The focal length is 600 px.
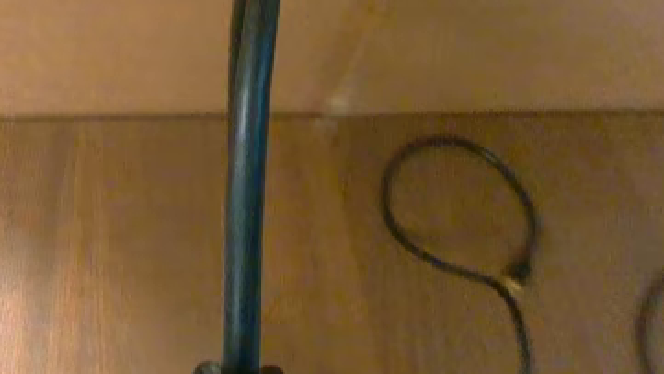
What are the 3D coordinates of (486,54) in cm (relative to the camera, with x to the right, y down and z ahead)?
(12.1, -10.6, 49.7)

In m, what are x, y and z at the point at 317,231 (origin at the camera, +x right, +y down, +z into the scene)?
(-0.013, 0.034, 0.463)

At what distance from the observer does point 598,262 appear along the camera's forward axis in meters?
0.521

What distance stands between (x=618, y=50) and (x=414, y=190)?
0.689 ft

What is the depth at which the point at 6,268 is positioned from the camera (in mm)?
382

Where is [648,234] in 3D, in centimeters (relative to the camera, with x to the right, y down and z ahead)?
(26.8, 4.1, 55.1)

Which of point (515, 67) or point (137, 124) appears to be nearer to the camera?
point (137, 124)

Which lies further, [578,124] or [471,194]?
[578,124]

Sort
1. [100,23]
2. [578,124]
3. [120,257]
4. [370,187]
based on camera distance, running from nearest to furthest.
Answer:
[100,23] < [120,257] < [370,187] < [578,124]

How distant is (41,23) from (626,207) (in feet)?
1.639

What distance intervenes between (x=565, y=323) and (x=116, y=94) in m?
0.385

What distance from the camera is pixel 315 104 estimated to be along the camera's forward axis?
1.653 feet

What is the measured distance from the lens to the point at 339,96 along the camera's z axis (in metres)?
0.503

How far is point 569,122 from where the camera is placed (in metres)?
0.598

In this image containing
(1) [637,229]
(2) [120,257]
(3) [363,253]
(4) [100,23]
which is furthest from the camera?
(1) [637,229]

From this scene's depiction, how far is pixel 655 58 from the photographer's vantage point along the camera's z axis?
556mm

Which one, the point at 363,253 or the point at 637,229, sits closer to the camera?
the point at 363,253

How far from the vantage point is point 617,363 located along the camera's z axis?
47.5 centimetres

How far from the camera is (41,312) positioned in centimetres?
37.4

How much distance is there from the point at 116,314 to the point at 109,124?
15.7cm

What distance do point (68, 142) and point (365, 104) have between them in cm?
24.6

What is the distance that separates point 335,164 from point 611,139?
281 millimetres

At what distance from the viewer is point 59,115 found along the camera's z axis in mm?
446
